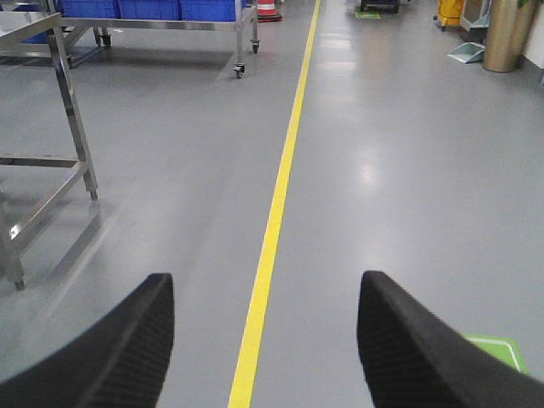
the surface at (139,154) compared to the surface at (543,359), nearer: surface at (543,359)
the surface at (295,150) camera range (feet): 8
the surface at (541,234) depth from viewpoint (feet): 6
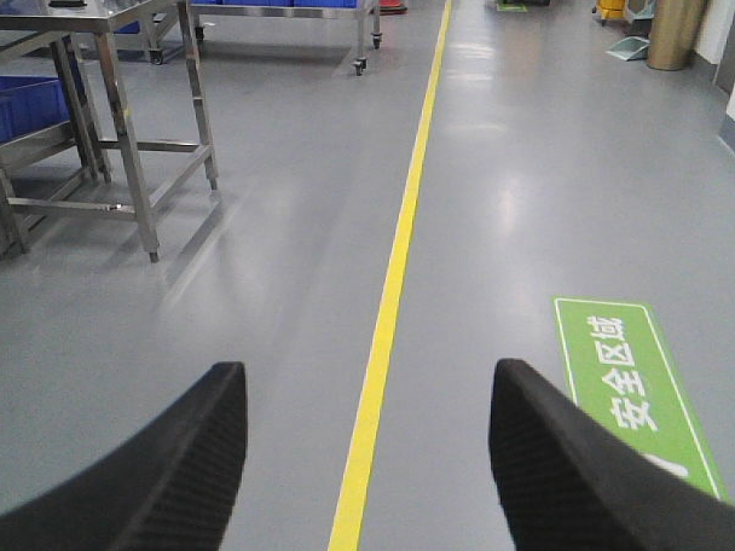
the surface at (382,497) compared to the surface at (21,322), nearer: surface at (382,497)
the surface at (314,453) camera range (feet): 5
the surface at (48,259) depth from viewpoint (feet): 7
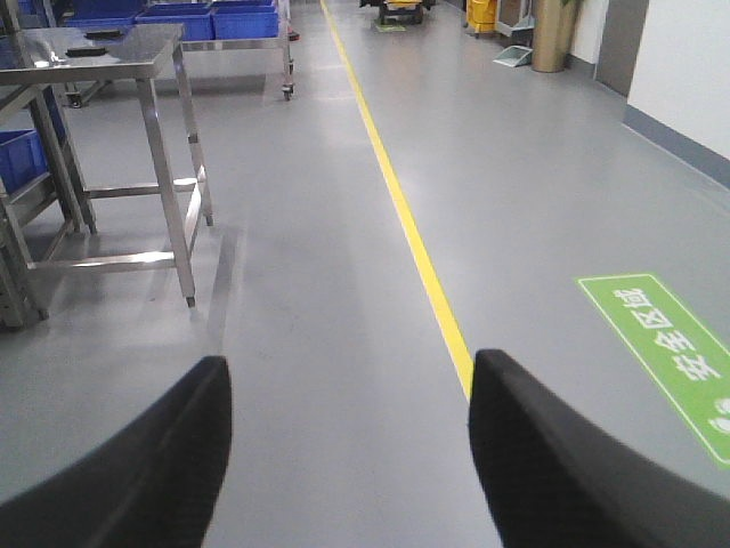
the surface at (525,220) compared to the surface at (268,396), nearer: surface at (268,396)
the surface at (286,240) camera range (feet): 7
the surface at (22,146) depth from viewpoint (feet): 7
